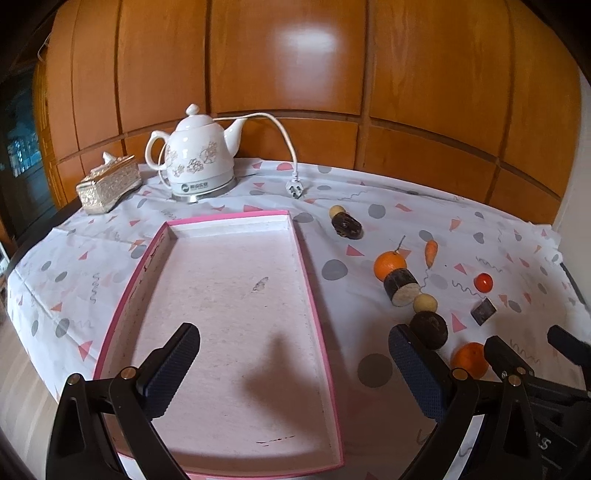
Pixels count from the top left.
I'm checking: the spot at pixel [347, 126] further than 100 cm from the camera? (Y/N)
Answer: N
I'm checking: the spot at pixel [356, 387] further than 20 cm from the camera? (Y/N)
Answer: N
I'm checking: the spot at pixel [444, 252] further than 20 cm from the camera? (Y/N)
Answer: Y
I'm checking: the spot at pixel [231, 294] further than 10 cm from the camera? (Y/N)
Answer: Y
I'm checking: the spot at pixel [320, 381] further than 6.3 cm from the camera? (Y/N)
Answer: Y
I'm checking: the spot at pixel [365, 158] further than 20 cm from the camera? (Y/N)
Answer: Y
